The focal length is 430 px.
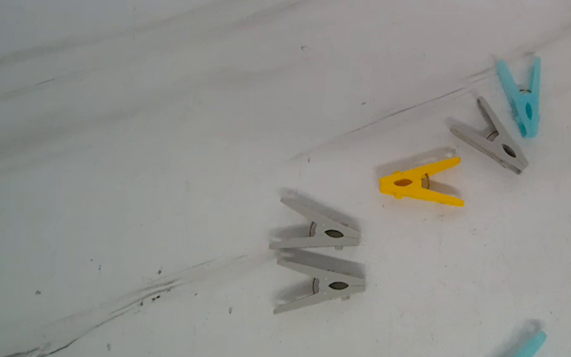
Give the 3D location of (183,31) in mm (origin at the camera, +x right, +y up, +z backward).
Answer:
(-69, 101, -338)

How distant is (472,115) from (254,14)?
17.5 cm

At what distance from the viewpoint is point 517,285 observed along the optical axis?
0.25 metres

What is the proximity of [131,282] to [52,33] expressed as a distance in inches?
7.09

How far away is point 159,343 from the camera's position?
0.29 m

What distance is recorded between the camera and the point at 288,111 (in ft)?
1.01

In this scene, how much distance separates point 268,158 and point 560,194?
19.9 cm

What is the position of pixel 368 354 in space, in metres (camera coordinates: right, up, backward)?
(0.052, -0.100, -0.263)

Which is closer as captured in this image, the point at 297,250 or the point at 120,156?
the point at 297,250

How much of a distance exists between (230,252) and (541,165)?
0.21 metres

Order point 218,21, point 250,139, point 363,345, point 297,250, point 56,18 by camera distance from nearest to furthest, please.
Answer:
1. point 363,345
2. point 297,250
3. point 250,139
4. point 218,21
5. point 56,18

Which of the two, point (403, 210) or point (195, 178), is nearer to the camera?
point (403, 210)

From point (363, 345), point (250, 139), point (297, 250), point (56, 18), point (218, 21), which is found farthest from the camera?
point (56, 18)

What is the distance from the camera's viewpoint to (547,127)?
0.854 ft

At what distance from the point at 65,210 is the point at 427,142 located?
23.9cm

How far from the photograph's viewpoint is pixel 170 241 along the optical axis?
307 millimetres

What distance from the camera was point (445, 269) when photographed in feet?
0.85

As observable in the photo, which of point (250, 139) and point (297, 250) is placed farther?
point (250, 139)

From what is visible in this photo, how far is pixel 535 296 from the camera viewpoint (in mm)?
244

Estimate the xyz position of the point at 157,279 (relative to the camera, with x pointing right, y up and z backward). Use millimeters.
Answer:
(-73, -58, -303)

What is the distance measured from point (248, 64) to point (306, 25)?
5.0 cm

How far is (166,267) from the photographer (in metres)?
0.30

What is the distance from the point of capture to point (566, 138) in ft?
0.84
